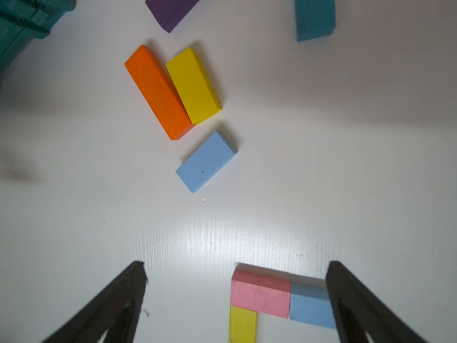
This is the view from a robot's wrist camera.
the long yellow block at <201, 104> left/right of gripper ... left
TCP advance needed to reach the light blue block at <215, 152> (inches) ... 4.6
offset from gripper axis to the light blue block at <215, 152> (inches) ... left 0.7, up 0.4
